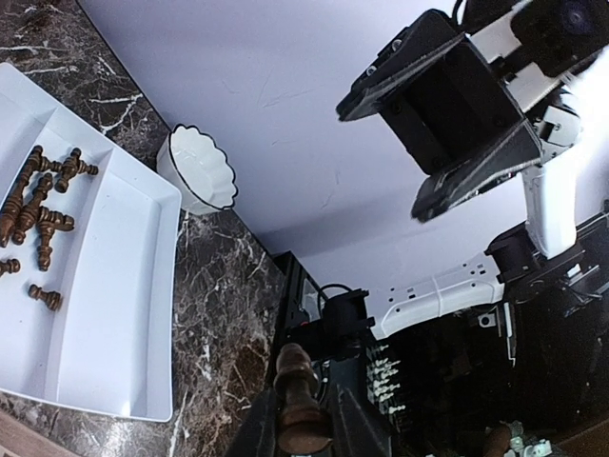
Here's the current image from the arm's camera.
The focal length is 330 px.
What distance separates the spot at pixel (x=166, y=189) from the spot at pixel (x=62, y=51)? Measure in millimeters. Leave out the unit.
251
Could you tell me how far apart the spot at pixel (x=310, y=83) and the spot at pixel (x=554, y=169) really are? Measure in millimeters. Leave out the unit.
384
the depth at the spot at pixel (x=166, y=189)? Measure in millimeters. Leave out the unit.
370
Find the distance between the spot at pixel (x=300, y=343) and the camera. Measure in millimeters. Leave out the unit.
475
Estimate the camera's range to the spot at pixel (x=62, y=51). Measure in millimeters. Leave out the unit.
311
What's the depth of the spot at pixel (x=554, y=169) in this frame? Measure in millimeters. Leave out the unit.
245
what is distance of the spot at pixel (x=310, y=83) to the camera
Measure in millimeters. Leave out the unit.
497
